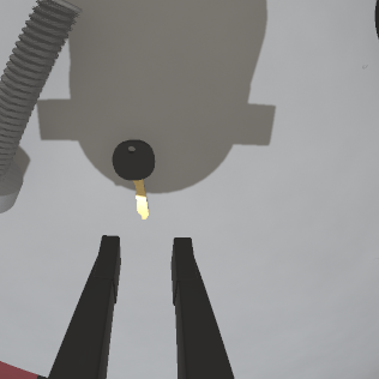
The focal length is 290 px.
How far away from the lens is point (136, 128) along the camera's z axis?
13.9 cm

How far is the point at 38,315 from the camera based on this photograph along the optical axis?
20.8 cm

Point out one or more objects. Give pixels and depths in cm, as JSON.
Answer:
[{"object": "key", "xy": [134, 168], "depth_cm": 14.6}, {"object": "bolt", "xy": [12, 112], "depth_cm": 10.2}]

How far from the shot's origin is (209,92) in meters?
0.134

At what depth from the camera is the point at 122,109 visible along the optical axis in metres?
0.133

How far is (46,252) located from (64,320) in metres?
0.080

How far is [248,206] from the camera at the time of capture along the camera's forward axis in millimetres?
170

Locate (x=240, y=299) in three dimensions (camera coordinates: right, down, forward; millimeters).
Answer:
(41, 84, 214)

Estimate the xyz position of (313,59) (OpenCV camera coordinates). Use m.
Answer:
(0.066, -0.063, 0.131)

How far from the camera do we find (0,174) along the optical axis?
4.59 inches

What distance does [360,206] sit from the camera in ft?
0.602

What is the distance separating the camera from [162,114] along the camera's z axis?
13.7 centimetres
